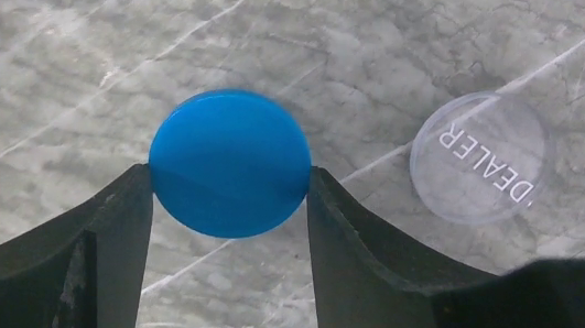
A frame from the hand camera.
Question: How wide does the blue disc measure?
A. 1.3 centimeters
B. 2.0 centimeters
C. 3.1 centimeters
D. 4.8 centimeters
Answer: D. 4.8 centimeters

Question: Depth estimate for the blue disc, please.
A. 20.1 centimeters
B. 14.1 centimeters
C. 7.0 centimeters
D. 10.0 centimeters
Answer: B. 14.1 centimeters

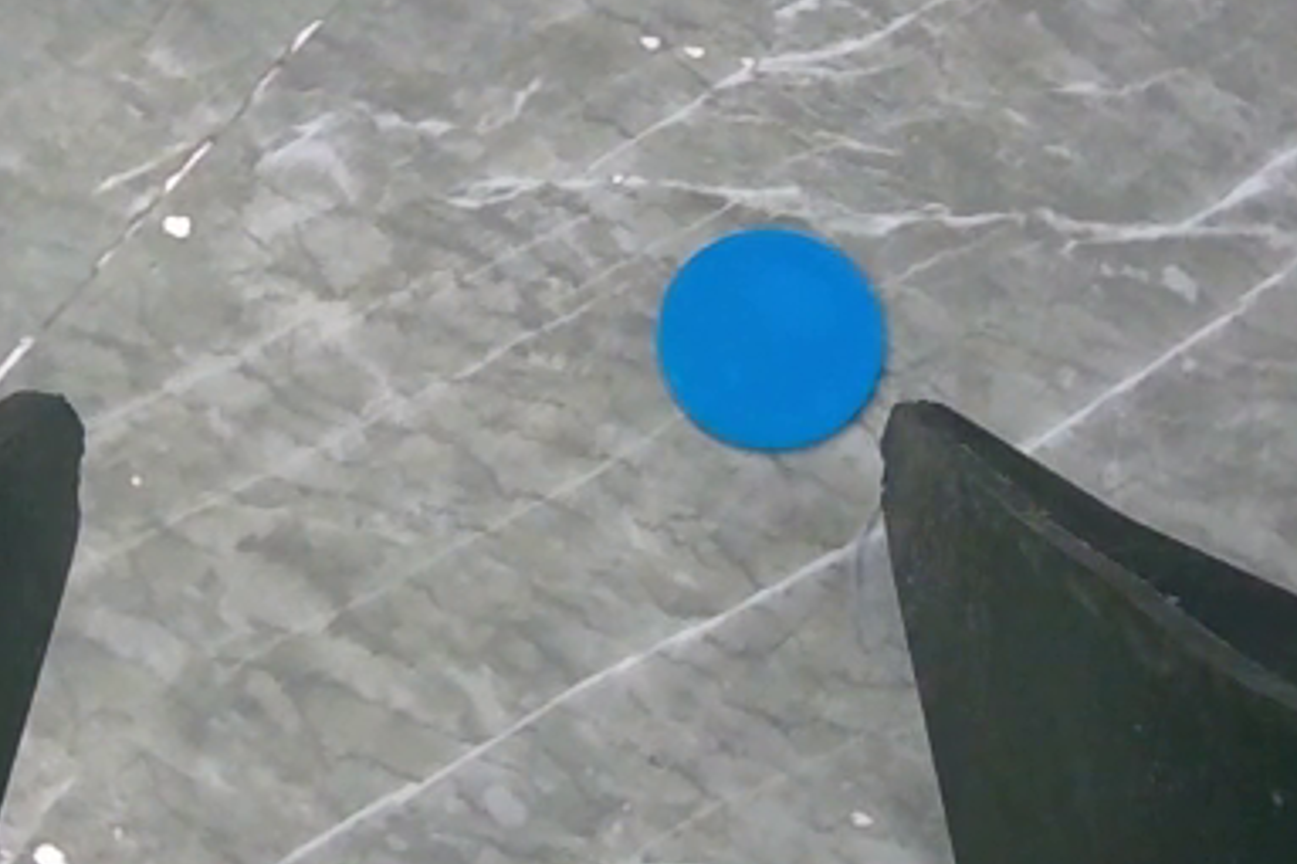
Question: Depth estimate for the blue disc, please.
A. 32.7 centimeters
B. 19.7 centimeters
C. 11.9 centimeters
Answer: A. 32.7 centimeters

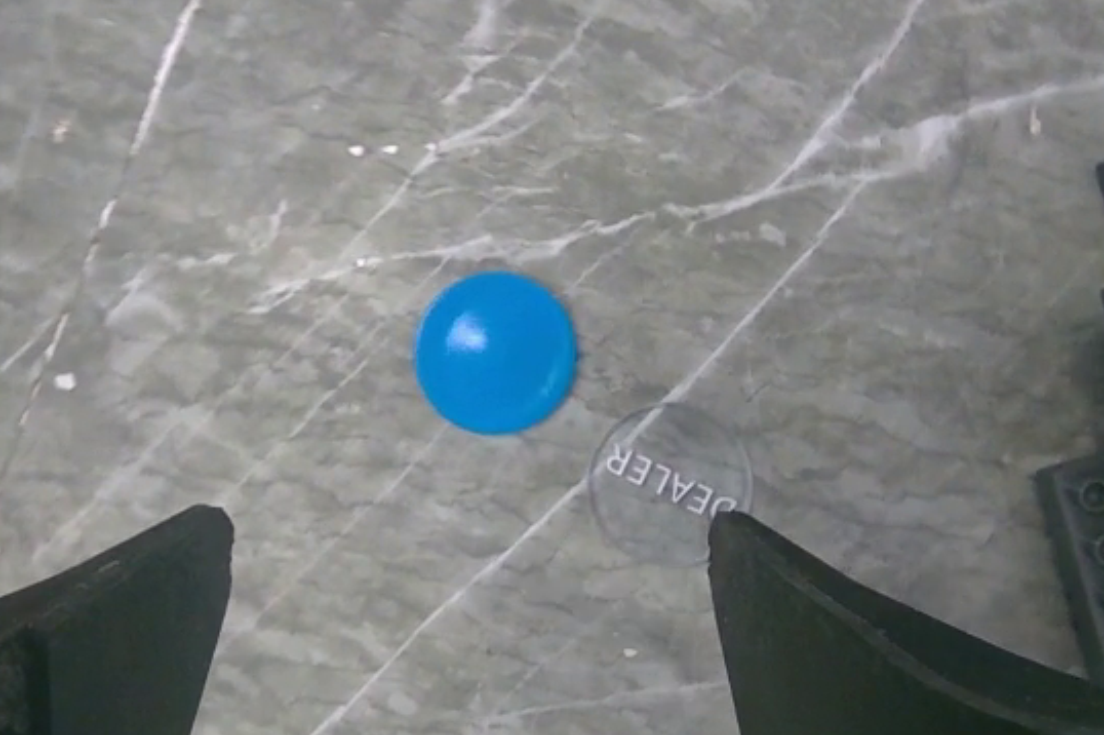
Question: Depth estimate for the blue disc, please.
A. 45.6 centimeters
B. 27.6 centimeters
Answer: B. 27.6 centimeters

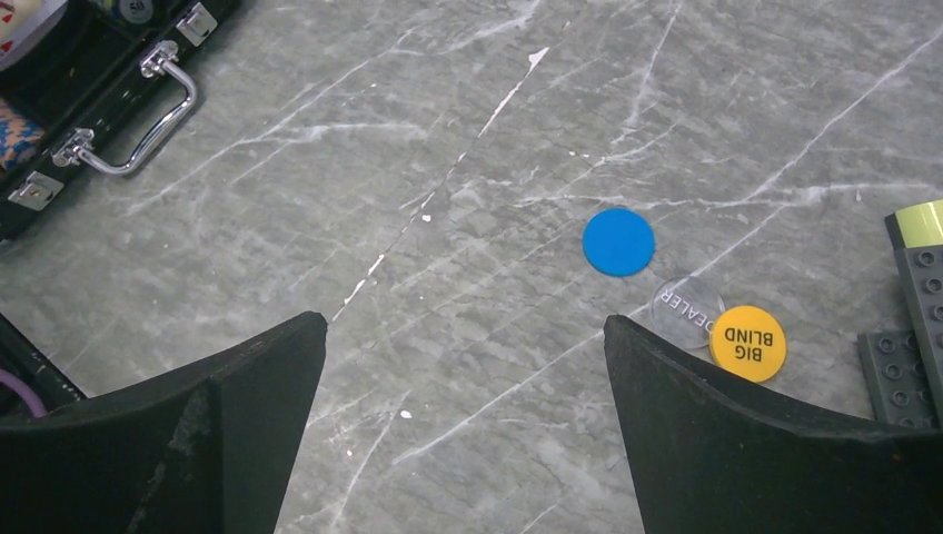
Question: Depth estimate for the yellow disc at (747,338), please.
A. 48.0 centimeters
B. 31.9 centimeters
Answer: B. 31.9 centimeters

